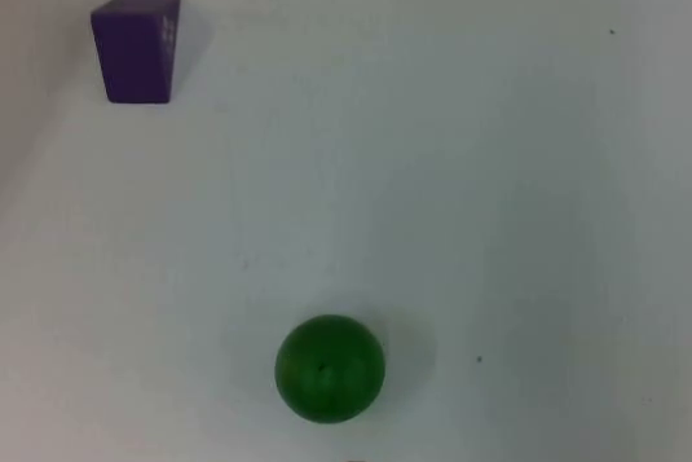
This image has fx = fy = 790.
To shift a digital zoom from framing the purple block @ 137,47 to framing the green ball, which horizontal direction must the view pan in the image, right or left?
[1] right [2] left
Answer: [1]
Which should a helper touch first if told to work through the objects from right to left in this photo, the green ball or the purple block @ 137,47?
[1] the purple block [2] the green ball
Answer: [2]
If the robot must leave behind whichever item appears nearer the top of the photo, which of the purple block @ 137,47 or the green ball does it take?
[1] the green ball [2] the purple block
Answer: [1]
